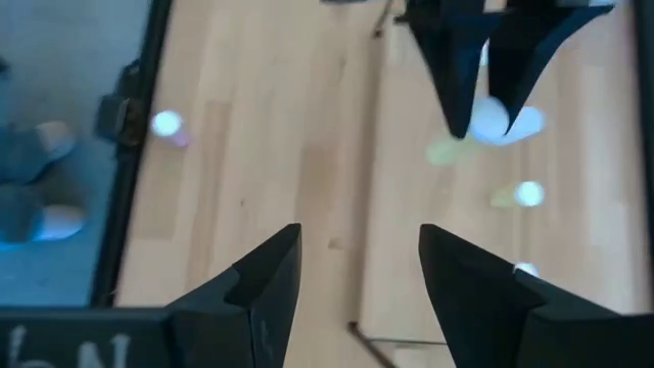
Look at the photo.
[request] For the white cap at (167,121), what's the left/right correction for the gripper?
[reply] Around 182 mm to the left.
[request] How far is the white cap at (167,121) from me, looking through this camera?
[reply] Somewhere near 351 mm.
